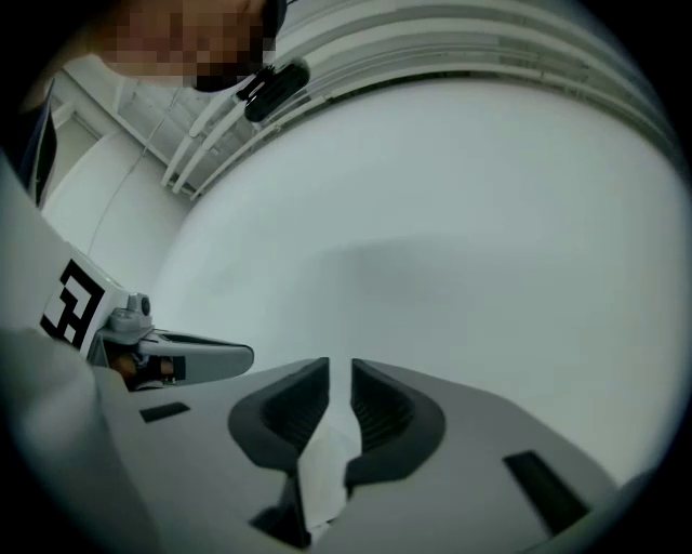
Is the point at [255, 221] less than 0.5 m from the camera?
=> yes
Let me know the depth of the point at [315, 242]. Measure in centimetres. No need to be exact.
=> ~25 cm
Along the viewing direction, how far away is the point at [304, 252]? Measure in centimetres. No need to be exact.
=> ~25 cm
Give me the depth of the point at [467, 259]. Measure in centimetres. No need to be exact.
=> ~15 cm
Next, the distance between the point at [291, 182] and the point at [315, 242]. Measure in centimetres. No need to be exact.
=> ~26 cm
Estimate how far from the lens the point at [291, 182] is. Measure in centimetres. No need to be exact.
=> ~39 cm
